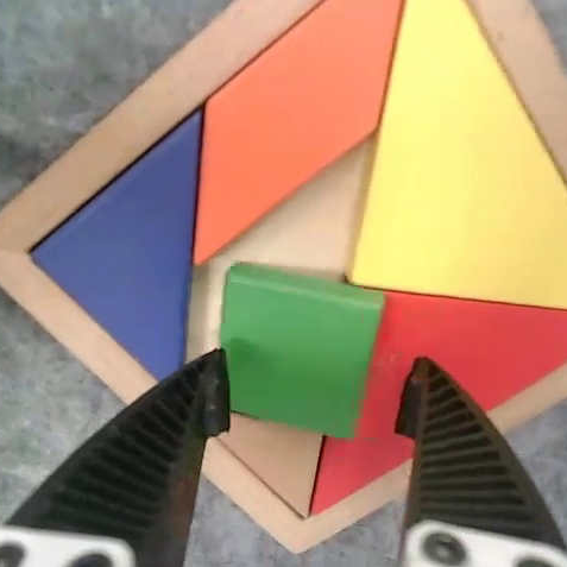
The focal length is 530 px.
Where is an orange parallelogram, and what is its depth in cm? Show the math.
Location: (293, 119)
Edges: (197, 194), (397, 26)
Apparent span = sqrt((397 - 197)^2 + (194 - 26)^2) = 261 px
Actual span ≈ 5.2 cm
Distance from the camera = focal length * actual span / apparent span = 530 * 5.2 / 261 = 10.6 cm
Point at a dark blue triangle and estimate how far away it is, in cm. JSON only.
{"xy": [127, 250], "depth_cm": 11.9}
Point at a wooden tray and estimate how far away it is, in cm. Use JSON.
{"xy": [68, 191], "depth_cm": 11.3}
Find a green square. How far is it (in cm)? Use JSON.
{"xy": [298, 345], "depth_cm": 12.3}
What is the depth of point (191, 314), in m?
0.133
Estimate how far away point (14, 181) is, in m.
0.121
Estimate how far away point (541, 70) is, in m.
0.110
